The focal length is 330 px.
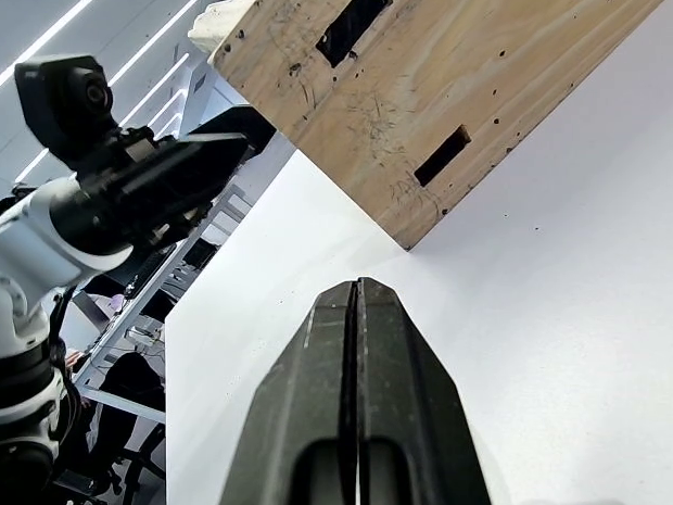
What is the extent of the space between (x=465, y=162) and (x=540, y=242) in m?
0.070

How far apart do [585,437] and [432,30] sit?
0.179 meters

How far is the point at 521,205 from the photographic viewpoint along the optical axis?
0.171 m

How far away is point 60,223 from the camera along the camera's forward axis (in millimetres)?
204

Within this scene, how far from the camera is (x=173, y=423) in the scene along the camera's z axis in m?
0.357

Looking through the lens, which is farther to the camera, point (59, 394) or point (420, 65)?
point (59, 394)

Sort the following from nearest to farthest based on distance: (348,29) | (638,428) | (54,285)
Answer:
1. (638,428)
2. (348,29)
3. (54,285)

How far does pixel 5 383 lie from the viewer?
0.757 feet

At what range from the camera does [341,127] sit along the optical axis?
0.566 feet

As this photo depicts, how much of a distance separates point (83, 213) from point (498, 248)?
0.236 meters

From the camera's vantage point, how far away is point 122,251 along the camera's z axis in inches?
8.82

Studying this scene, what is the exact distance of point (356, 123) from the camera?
0.569 feet

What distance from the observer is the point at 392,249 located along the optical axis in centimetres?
23.6

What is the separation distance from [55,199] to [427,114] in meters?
0.222

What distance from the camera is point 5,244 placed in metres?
0.206

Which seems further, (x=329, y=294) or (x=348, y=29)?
(x=348, y=29)

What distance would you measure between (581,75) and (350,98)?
0.137 meters

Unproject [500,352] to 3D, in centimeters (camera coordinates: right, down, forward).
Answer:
(6.9, 4.2, 13.4)

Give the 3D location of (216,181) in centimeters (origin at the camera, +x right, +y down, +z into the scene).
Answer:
(-6.3, -3.7, 17.9)

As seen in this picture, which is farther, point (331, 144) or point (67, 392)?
point (67, 392)

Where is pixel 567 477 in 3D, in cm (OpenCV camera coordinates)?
(6.9, 6.8, 9.3)

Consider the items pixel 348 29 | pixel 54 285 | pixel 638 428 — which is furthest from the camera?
pixel 54 285

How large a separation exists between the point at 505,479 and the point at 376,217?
0.141 m
